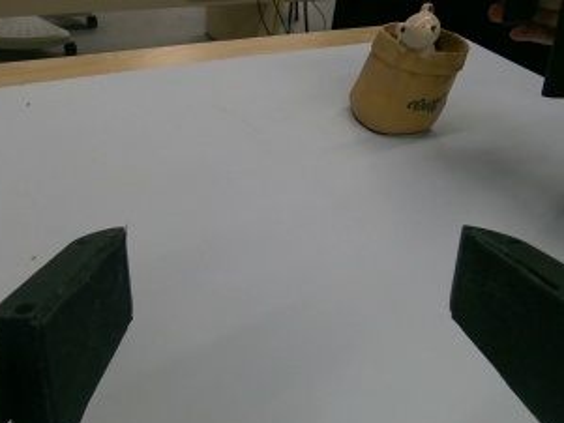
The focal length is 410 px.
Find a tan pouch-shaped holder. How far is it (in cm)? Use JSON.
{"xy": [407, 85], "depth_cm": 33.7}
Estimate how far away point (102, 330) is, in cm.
8.3
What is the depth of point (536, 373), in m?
0.073
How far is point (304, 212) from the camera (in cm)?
28.3
